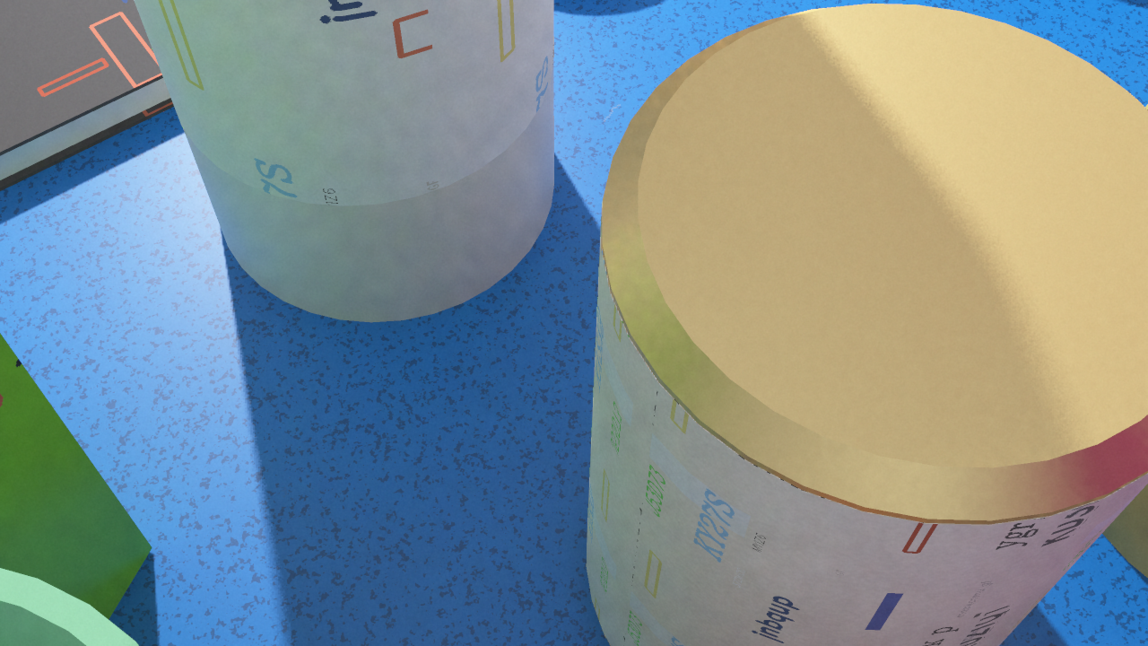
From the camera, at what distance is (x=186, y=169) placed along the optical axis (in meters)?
0.29

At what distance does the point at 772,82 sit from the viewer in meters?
0.15

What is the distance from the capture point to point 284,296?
267 millimetres

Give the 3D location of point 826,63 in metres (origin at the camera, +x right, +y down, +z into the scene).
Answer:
(0.031, -0.032, 0.157)

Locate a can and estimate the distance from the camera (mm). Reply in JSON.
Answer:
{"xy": [865, 335], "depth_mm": 136}

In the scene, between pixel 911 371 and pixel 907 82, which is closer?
pixel 911 371

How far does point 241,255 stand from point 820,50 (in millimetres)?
149

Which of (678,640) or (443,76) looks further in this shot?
(443,76)

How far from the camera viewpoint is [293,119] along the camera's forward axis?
21.3 cm

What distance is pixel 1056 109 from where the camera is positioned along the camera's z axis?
153 millimetres

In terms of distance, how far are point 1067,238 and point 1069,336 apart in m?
0.01

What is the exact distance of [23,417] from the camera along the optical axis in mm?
185

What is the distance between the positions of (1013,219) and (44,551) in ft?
0.51

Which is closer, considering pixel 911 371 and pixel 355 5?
pixel 911 371

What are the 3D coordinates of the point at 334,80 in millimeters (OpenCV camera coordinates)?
(-39, -39, 205)

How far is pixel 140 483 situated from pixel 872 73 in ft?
0.54

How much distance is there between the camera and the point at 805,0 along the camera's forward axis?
0.32 meters

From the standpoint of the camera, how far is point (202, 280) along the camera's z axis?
0.27m
